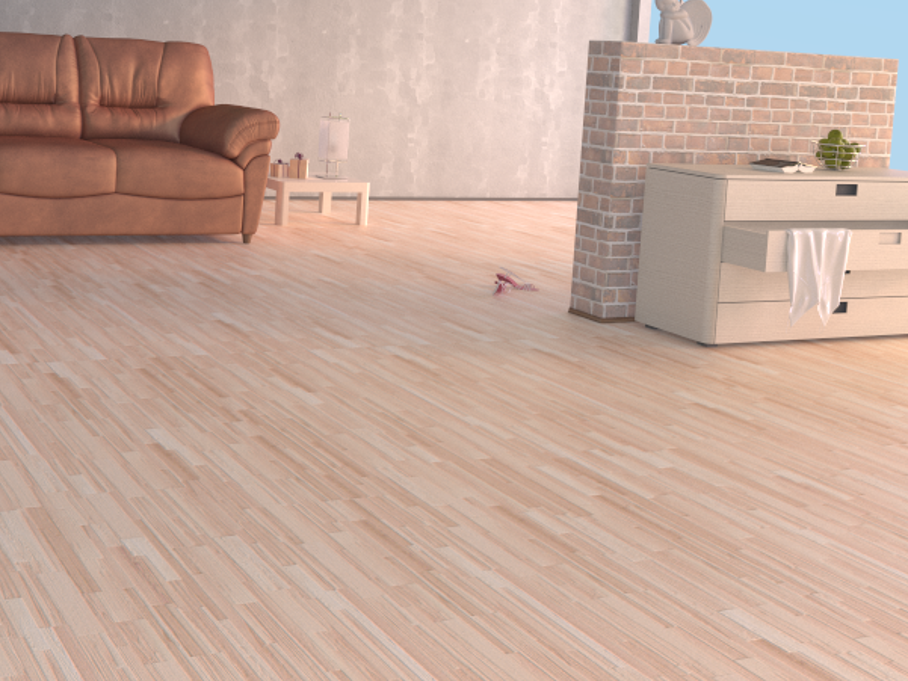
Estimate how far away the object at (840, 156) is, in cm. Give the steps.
Edges: (813, 152), (859, 158)
True size ~ 17.8 cm
Size in pixels = sqrt((859 - 813)**2 + (158 - 152)**2) = 46 px
Focal length ~ 1340 px
Depth = focal length * true size / size in pixels = 1340 * 17.8 / 46 = 518.5 cm
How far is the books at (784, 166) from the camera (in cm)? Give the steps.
Edges: (751, 162), (815, 170)
True size ~ 23.8 cm
Size in pixels = sqrt((815 - 751)**2 + (170 - 162)**2) = 64 px
Depth = focal length * true size / size in pixels = 1340 * 23.8 / 64 = 498.3 cm
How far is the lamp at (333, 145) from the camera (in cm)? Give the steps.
Edges: (330, 114), (326, 176)
True size ~ 34.9 cm
Size in pixels = sqrt((330 - 326)**2 + (176 - 114)**2) = 62 px
Depth = focal length * true size / size in pixels = 1340 * 34.9 / 62 = 754.3 cm
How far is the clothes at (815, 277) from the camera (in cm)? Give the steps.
Edges: (823, 228), (823, 326)
True size ~ 33.3 cm
Size in pixels = 326 - 228 = 98 px
Depth = focal length * true size / size in pixels = 1340 * 33.3 / 98 = 455.3 cm
